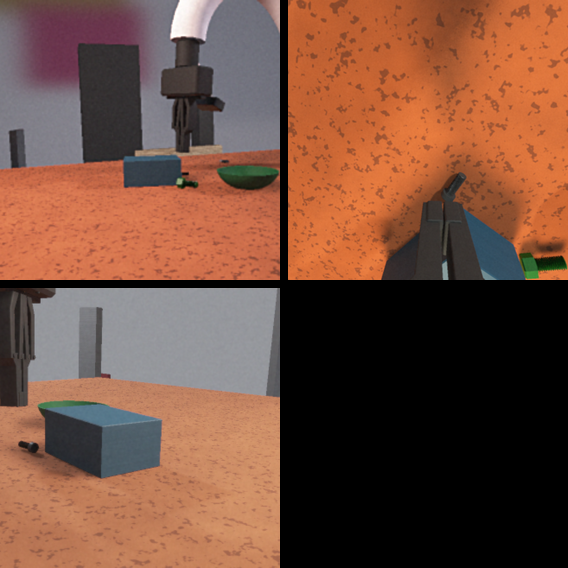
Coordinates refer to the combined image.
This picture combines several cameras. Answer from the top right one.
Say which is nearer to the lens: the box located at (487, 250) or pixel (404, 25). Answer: pixel (404, 25)
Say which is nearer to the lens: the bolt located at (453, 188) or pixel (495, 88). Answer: pixel (495, 88)
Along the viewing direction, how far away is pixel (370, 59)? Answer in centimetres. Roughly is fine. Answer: roughly 14 centimetres
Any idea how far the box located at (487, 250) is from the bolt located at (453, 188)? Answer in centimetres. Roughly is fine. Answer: roughly 6 centimetres
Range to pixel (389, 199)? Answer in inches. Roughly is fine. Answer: roughly 8 inches
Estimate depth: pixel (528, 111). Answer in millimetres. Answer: roughly 149 millimetres
